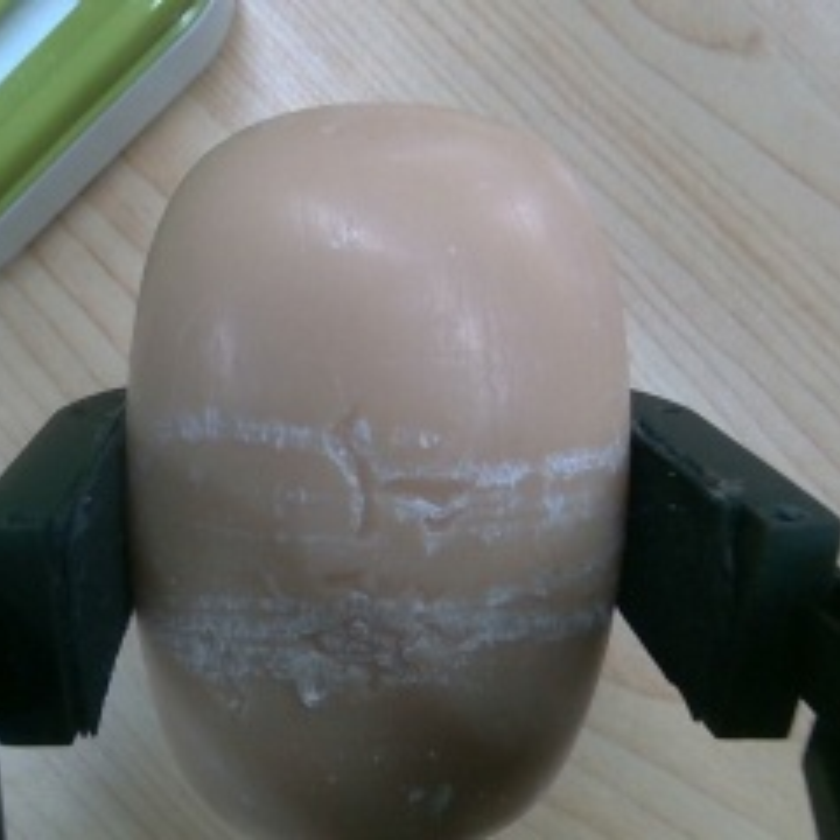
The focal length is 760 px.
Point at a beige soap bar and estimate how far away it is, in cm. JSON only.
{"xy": [379, 376], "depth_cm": 7.1}
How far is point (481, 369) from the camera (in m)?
0.07
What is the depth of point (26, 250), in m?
0.16
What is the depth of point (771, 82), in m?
0.16
